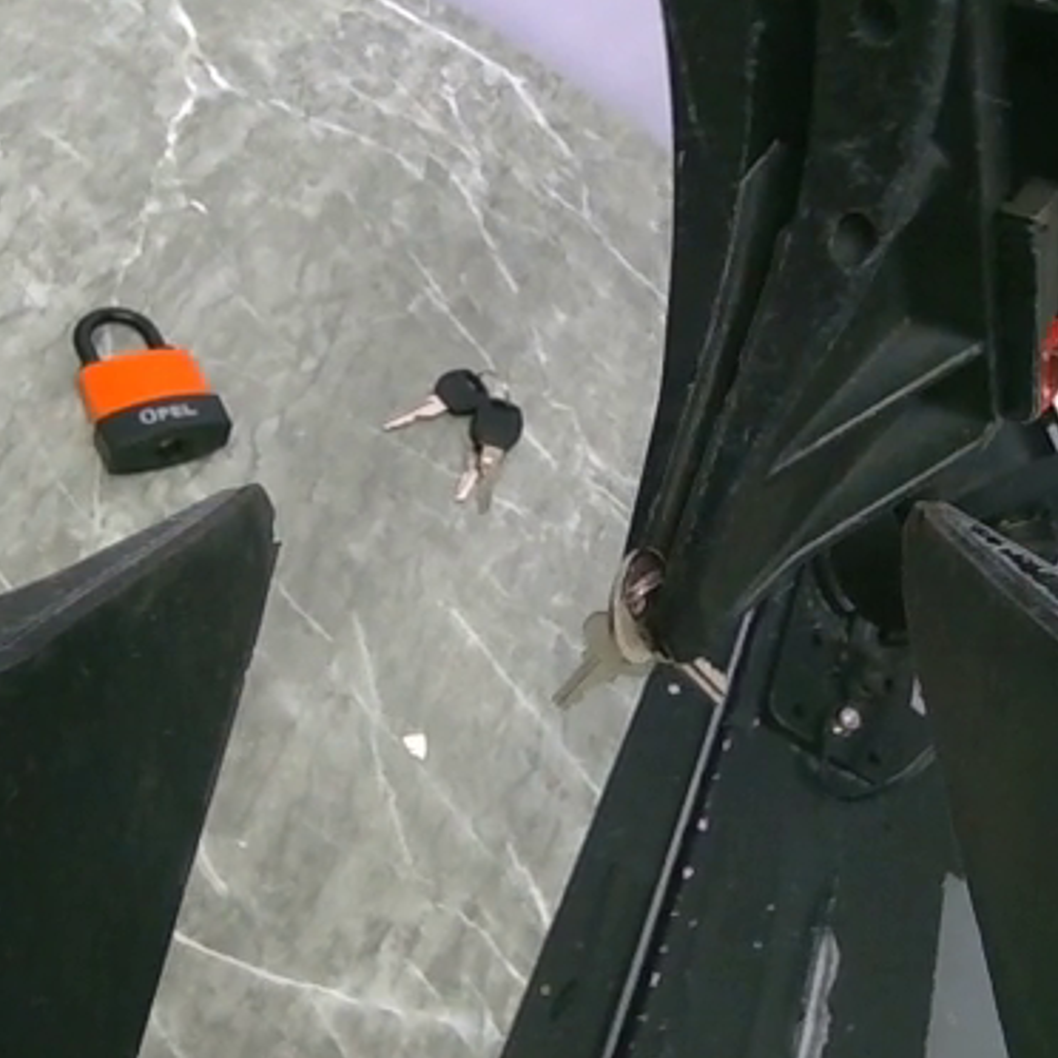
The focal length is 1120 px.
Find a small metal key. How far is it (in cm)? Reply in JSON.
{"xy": [604, 661], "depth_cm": 20.2}
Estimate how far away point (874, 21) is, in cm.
16.1
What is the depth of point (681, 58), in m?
0.186
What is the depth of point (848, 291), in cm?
17.4
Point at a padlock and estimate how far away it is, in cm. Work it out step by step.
Location: (155, 410)
Edges: (83, 404), (197, 368)
Apparent size = √((197 - 83)² + (404 - 368)²) = 120 px
True size ≈ 4.2 cm
Distance = focal length × true size / apparent size = 1120 × 4.2 / 120 = 39.2 cm
